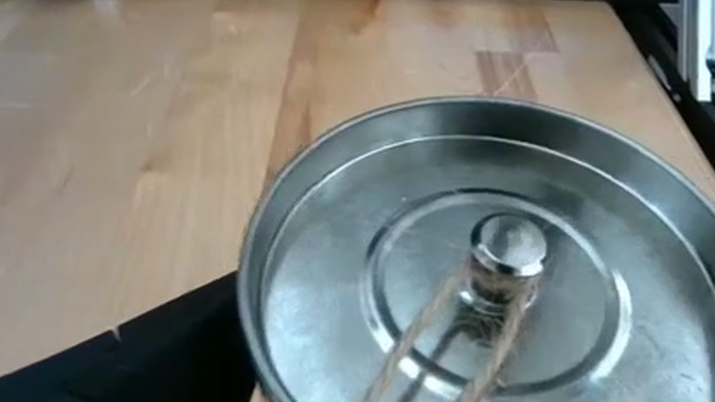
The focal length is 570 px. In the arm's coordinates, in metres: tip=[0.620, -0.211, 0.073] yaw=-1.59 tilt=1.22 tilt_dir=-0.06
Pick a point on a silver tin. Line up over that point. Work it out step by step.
Silver tin: at (503, 299)
Going straight down, the gripper lands at: (472, 289)
Gap right in the image ~ -0.001 m
Gap up in the image ~ -0.018 m
Image right, in the arm's axes = (cos(yaw), sin(yaw)) = (cos(-1.59), sin(-1.59)) = (-0.019, -1.000)
Image up, in the arm's axes = (-sin(yaw), cos(yaw)) = (1.000, -0.019)
Move = gap right * image right + gap up * image up = -0.001 * (-0.019, -1.000) + (-0.018) * (1.000, -0.019) = (-0.018, 0.001) m
New position = tip + move = (0.620, -0.211) + (-0.018, 0.001) = (0.602, -0.210) m
Distance to move = sqrt((-0.018)**2 + 0.001**2) = 0.018 m
Lined up before the move (within 0.02 m)? 0.018 < 0.02, so yes
